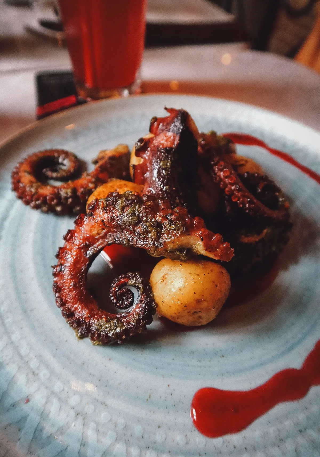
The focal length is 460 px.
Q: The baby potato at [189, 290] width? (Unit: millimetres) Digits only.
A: 40
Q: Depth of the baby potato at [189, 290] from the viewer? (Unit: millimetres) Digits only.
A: 236
